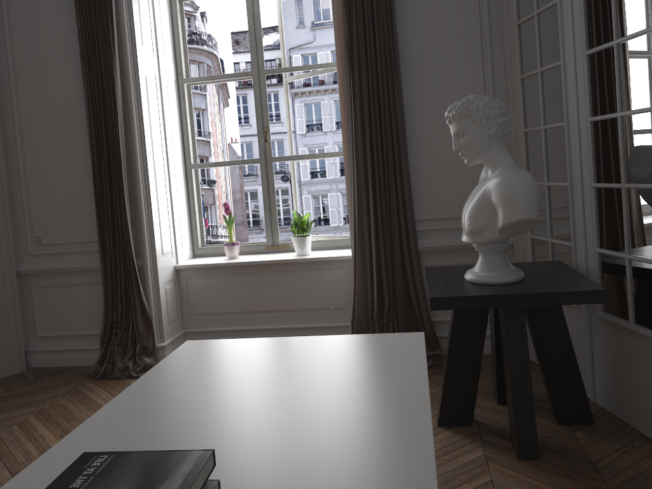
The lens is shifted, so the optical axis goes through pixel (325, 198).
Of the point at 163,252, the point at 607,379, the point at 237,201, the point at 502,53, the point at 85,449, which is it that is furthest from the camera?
the point at 237,201

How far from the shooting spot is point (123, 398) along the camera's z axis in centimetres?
162

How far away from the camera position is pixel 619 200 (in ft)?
8.78

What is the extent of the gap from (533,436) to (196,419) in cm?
173

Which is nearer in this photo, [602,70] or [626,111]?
[626,111]

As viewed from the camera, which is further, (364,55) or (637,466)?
(364,55)

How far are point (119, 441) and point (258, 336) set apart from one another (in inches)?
127

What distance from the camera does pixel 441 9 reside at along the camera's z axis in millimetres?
3837

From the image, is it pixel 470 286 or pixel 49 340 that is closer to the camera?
pixel 470 286

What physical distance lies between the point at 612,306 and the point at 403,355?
156 cm

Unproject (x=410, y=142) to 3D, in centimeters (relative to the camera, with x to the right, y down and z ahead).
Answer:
(59, -39, 392)

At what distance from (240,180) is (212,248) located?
2.89 meters

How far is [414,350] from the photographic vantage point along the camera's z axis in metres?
1.83

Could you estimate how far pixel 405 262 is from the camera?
3.87 meters

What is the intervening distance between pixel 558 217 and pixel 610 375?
2.90 feet

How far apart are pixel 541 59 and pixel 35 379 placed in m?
4.09

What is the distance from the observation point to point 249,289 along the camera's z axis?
452cm

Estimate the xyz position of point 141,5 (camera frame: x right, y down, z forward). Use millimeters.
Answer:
(-1409, -1473, 4286)

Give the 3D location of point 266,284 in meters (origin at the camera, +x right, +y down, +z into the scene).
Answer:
(-0.48, 0.69, 4.50)

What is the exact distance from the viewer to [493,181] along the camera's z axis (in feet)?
8.48

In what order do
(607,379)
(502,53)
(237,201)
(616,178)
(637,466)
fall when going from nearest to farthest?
(637,466)
(616,178)
(607,379)
(502,53)
(237,201)

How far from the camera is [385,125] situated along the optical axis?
3.79 m

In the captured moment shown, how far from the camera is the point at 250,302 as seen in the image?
4.53 m
